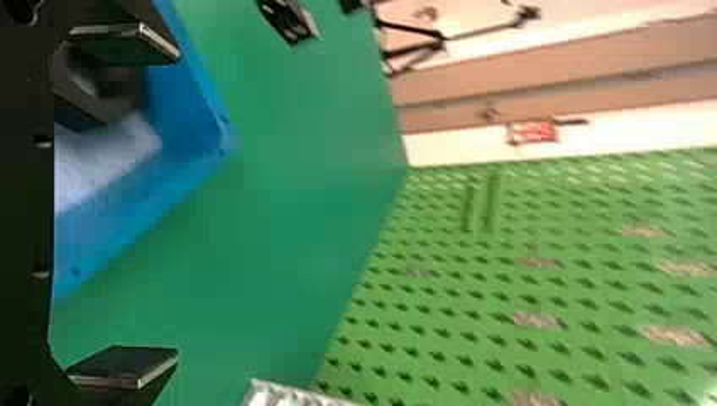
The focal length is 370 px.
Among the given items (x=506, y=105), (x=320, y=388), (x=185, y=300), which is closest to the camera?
(x=185, y=300)

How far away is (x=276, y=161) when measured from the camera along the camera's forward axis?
24.13 inches

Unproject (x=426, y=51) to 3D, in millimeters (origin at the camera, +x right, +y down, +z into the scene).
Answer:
(235, -546, 1282)

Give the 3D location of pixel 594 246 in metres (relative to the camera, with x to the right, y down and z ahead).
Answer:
(0.487, 0.083, 0.754)

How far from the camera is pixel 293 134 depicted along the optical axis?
2.151ft

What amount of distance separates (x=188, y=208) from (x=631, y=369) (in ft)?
2.24

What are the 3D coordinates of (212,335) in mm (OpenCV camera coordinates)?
(-199, 174, 489)

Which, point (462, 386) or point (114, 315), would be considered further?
point (462, 386)

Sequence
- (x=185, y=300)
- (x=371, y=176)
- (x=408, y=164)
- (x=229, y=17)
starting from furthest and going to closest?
(x=408, y=164) > (x=371, y=176) > (x=229, y=17) > (x=185, y=300)

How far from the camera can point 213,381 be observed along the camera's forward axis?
0.49 meters

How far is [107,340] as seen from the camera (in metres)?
0.37

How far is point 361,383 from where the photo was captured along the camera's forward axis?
665 mm

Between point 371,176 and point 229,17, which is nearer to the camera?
point 229,17

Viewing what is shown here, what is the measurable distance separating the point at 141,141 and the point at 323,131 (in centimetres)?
38.9

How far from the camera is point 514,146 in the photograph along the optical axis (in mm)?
1319

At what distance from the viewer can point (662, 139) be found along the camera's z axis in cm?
109.1

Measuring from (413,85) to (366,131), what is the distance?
49.81 inches

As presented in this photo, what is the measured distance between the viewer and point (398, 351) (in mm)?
694

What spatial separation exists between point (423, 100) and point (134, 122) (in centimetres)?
167.1

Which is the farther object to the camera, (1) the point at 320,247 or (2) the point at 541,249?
(2) the point at 541,249

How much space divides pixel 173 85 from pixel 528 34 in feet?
7.13

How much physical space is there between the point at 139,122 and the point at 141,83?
0.06 m

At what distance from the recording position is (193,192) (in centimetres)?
46.9
